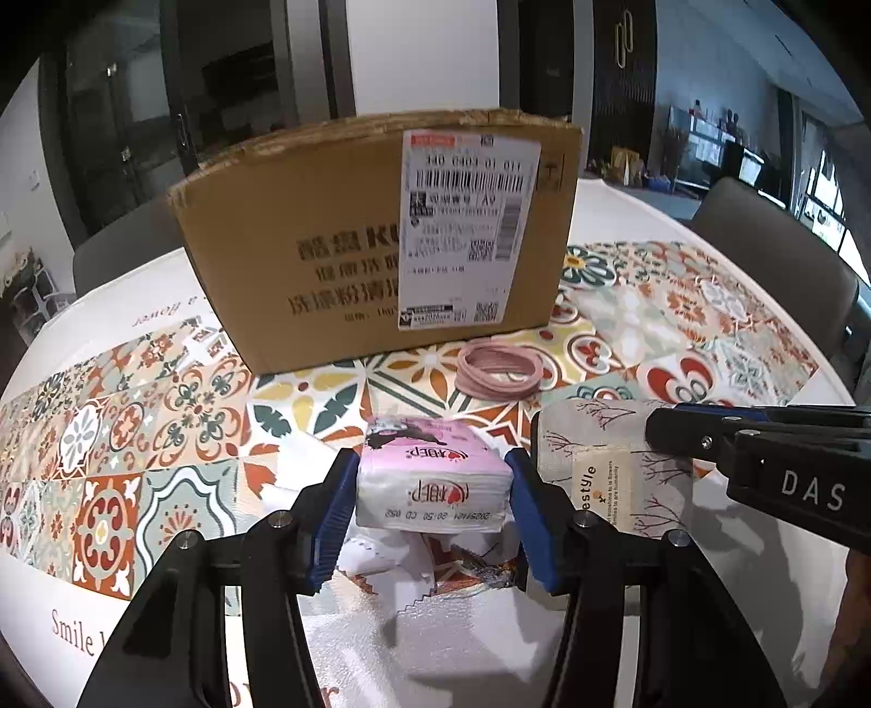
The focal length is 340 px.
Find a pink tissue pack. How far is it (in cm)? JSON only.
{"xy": [428, 475], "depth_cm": 10.2}
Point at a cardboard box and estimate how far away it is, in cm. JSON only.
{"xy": [276, 214], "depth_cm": 14.2}
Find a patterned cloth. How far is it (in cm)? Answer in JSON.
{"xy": [158, 436], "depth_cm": 18.8}
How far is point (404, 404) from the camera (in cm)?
20.3
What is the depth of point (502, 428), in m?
0.187
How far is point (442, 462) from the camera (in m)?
0.108
